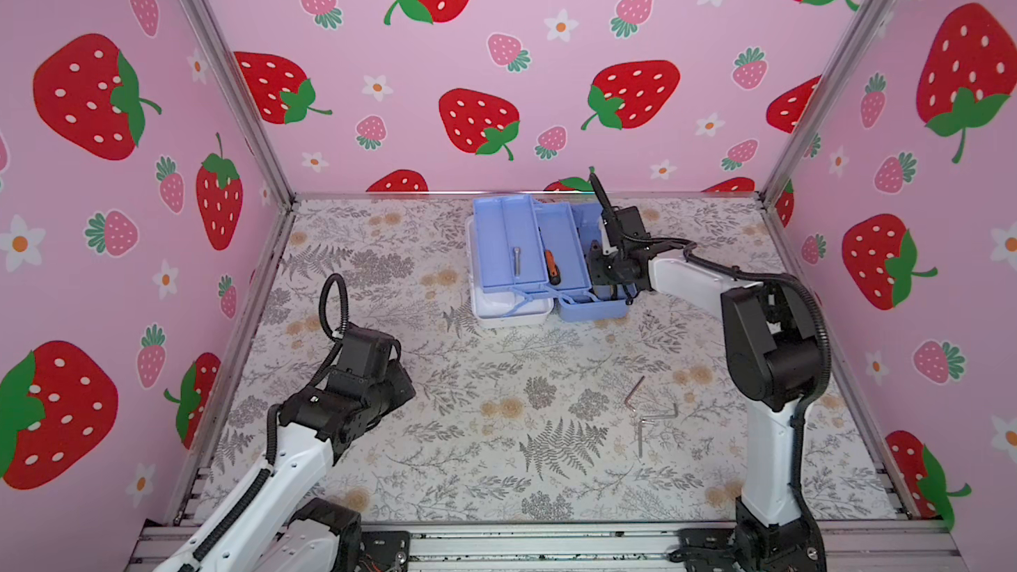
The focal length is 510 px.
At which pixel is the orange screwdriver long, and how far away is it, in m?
(552, 264), 1.000 m
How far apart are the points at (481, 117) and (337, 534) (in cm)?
81.5
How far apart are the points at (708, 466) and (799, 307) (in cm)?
40.2
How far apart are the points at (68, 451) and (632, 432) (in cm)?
81.6
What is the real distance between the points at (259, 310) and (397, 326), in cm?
30.6
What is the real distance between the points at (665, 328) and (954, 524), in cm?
50.5
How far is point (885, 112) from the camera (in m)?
0.910
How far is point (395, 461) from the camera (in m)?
0.850
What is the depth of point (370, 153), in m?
1.187
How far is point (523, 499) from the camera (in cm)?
81.0
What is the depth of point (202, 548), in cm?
43.7
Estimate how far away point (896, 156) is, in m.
0.878
